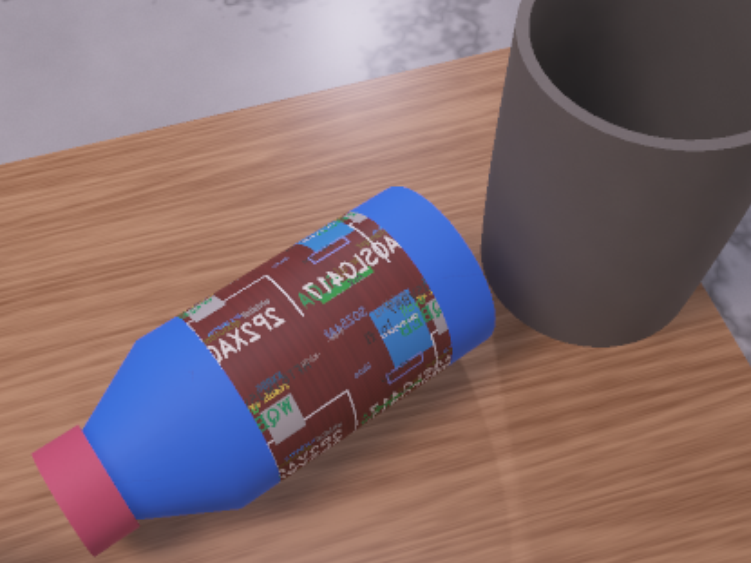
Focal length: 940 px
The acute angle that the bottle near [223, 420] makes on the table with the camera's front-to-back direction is 51°.
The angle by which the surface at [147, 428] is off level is 30°.
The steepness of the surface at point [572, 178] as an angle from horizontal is 90°.
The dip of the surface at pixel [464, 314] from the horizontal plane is 61°.
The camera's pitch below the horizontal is 58°.
